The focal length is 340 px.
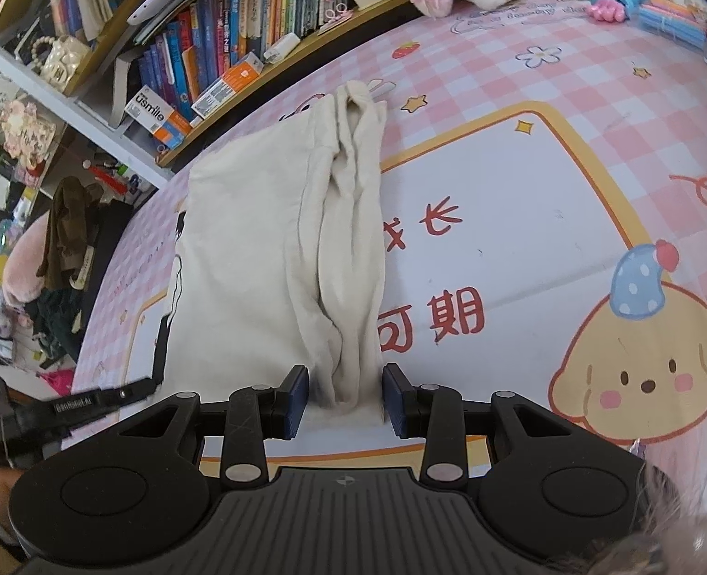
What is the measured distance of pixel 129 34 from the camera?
436mm

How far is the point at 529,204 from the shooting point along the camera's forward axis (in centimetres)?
17.0

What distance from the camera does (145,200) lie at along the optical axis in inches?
29.52

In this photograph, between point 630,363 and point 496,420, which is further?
point 630,363

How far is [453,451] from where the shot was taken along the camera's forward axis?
65 millimetres

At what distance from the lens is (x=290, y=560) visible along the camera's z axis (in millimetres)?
37

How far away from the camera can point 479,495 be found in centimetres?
5.1

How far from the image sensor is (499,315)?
0.506ft

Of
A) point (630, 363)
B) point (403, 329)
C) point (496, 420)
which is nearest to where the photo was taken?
point (496, 420)

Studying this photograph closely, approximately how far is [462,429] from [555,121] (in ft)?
0.69

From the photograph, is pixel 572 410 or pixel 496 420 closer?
pixel 496 420

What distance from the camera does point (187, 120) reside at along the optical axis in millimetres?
600

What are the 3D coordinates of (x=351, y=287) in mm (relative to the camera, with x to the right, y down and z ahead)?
(-1, 0, 167)

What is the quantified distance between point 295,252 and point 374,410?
0.09 meters

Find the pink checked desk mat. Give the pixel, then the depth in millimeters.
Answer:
(515, 206), 174 millimeters

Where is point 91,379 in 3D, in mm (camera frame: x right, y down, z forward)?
(-451, 159, 452)

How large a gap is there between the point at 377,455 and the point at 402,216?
0.14 metres

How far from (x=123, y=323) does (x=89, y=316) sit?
0.31 meters
